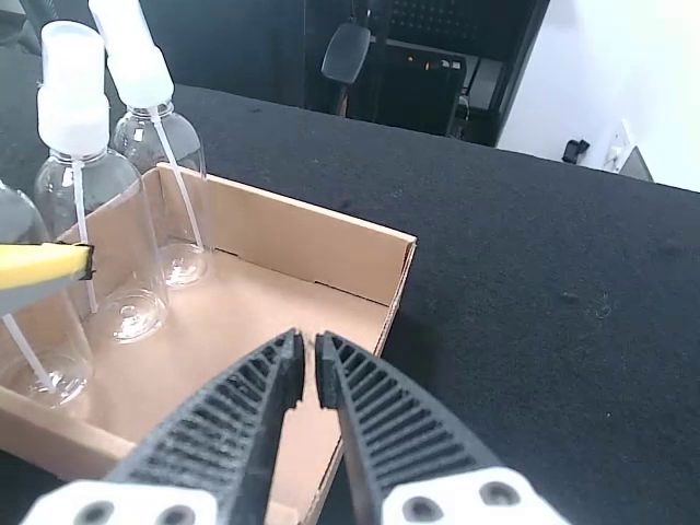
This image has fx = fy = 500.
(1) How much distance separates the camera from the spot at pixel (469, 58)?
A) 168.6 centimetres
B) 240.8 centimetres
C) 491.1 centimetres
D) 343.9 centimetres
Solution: A
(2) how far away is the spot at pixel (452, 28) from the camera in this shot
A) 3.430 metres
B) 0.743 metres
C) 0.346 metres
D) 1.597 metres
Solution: D
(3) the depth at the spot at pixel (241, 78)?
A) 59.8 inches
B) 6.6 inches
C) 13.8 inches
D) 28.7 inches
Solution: D
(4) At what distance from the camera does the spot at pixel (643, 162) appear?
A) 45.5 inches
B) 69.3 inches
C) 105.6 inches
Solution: A
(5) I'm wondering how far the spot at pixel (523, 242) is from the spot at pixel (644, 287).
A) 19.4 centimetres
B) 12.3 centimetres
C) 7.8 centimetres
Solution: C
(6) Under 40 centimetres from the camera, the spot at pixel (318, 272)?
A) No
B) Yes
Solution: B
